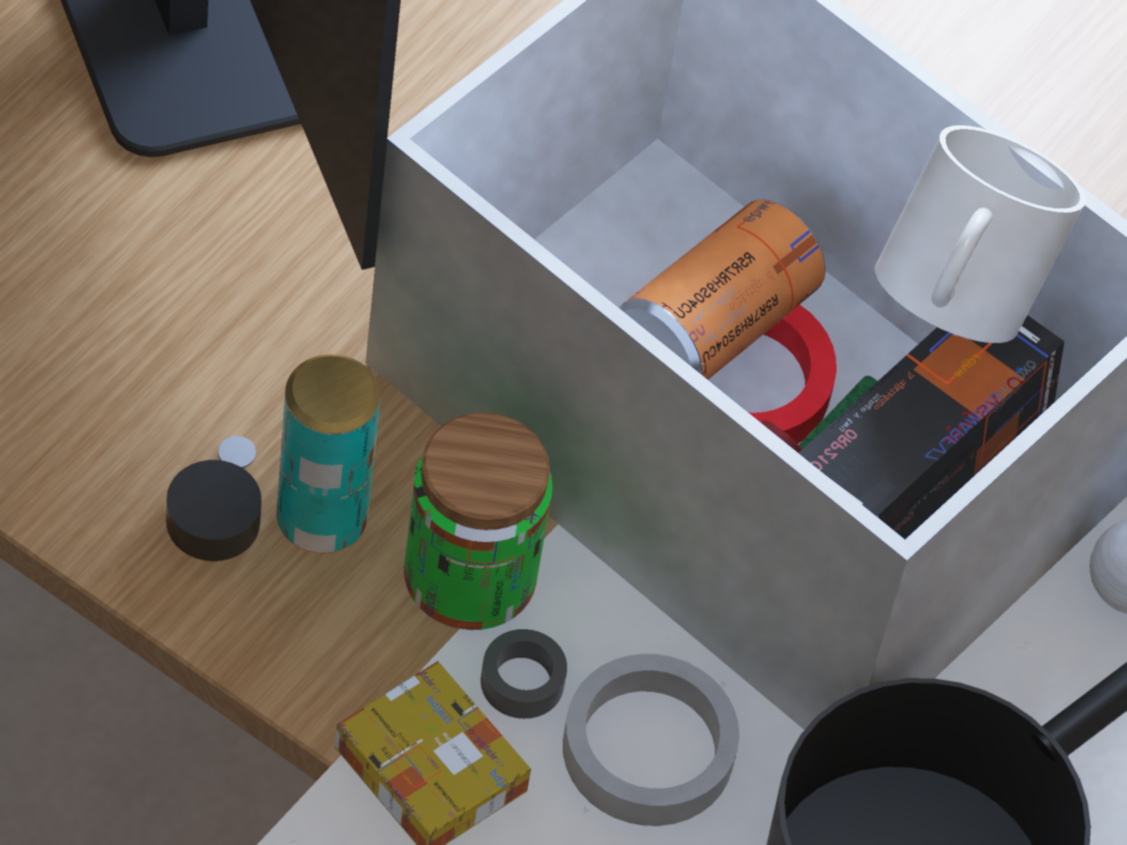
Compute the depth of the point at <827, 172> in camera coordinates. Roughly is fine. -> 2.5 meters
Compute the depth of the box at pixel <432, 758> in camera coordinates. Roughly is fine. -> 2.4 meters
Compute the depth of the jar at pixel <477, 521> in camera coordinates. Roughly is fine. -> 2.3 meters
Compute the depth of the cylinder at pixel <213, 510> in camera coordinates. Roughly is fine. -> 2.4 meters
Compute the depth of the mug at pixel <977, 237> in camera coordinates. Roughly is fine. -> 2.3 meters
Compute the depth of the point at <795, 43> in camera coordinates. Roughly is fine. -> 2.5 meters
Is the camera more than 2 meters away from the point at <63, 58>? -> Yes
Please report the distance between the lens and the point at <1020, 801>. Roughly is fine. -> 2.4 meters
